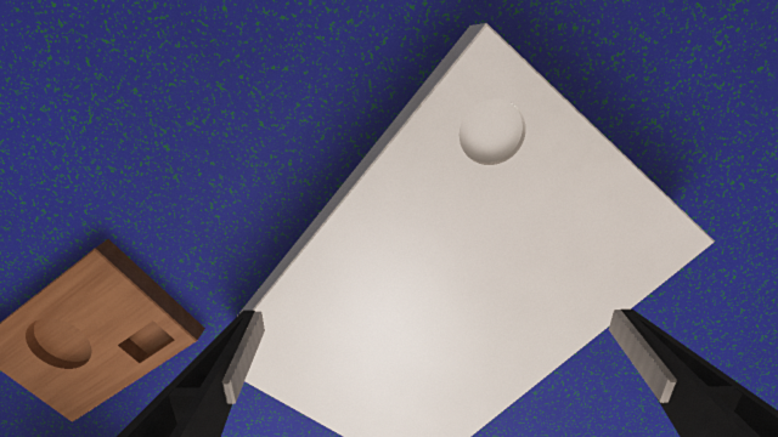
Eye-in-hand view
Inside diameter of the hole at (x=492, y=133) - 19 millimeters
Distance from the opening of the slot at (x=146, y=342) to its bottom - 6 millimeters
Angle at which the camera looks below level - 67 degrees
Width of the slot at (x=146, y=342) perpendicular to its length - 12 millimeters
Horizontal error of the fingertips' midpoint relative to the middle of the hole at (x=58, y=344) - 157 millimeters
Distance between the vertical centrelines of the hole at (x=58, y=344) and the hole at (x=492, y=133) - 188 millimeters
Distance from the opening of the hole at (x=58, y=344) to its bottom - 4 millimeters
